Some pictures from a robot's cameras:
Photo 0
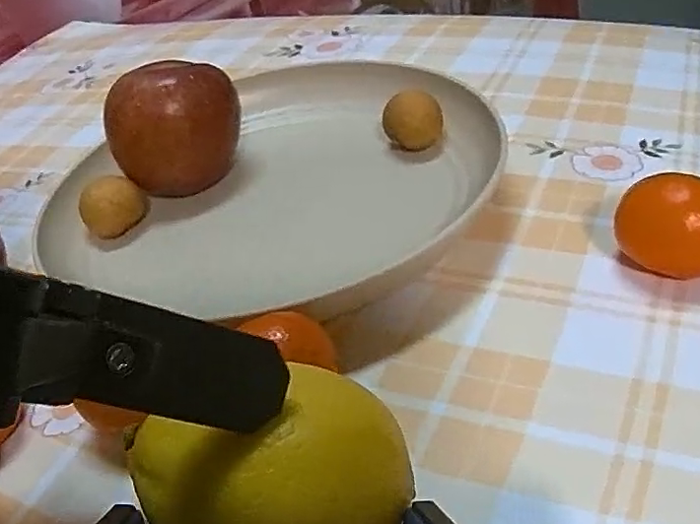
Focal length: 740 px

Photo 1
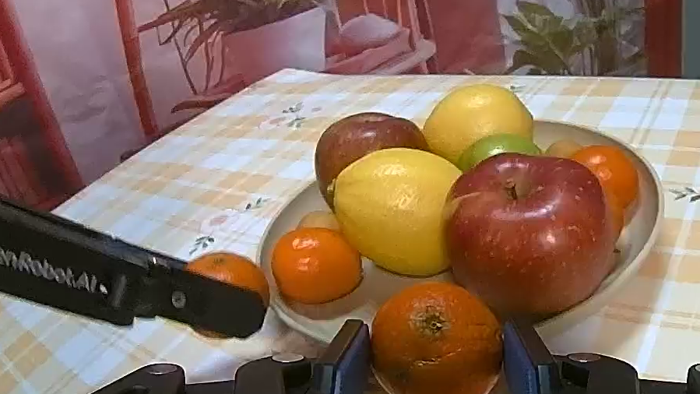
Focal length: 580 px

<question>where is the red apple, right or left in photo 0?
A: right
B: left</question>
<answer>B</answer>
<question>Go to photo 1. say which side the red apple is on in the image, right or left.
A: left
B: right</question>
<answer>B</answer>
